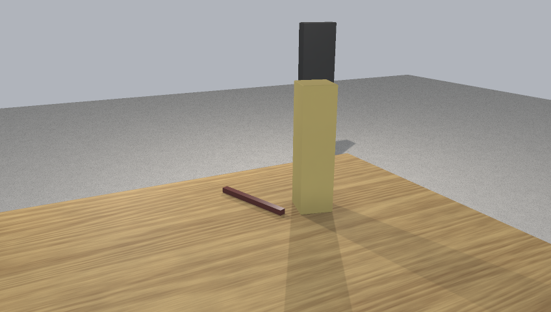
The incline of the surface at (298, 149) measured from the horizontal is 90 deg.
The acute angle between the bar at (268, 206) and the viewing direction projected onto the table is 47 deg.
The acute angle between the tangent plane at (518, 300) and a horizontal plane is 0 deg.
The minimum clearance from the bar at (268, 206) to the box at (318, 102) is 2.0cm.
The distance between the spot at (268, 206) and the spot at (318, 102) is 16.2cm.
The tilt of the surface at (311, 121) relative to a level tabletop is 90 deg.
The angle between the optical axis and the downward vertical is 72 deg.
